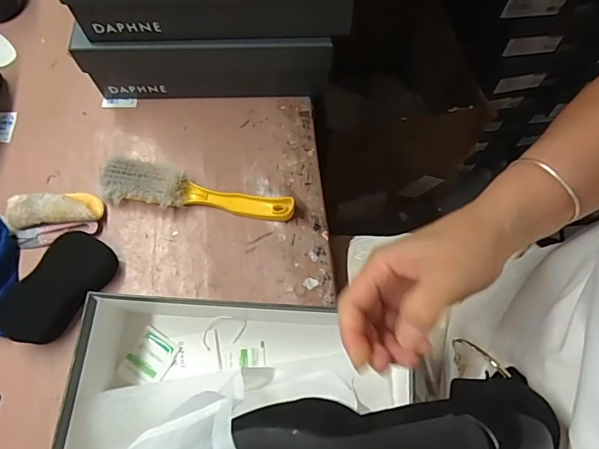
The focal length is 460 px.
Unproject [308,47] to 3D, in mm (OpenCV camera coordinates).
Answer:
(10, -197, 515)

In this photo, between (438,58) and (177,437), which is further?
(438,58)

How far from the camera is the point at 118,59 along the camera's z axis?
53.6 cm

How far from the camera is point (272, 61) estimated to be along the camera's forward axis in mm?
537

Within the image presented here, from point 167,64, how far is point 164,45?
0.030 meters

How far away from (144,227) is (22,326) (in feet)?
0.523

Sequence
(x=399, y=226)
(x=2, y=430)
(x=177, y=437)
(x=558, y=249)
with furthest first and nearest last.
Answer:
(x=399, y=226) > (x=2, y=430) > (x=558, y=249) > (x=177, y=437)

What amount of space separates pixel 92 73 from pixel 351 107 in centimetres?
80.4

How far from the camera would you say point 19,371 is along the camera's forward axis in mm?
485

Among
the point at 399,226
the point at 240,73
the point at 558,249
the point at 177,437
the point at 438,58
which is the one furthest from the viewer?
the point at 399,226

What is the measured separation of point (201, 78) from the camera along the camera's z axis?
1.874 ft

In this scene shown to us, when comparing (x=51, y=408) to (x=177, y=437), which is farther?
(x=51, y=408)

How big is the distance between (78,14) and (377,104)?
2.852ft

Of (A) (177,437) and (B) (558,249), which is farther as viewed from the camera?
(B) (558,249)

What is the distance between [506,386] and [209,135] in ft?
1.433

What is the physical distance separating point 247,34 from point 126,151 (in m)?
0.212

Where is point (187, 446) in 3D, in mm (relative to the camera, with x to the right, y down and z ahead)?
(-74, 146, 305)

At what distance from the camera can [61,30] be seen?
2.102 ft

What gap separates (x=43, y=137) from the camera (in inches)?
23.37

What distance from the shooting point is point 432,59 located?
1.103 meters

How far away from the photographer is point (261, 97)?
0.605m

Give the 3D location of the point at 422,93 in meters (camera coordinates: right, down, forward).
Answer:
(0.317, -0.337, 1.191)

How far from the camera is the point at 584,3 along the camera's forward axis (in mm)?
770
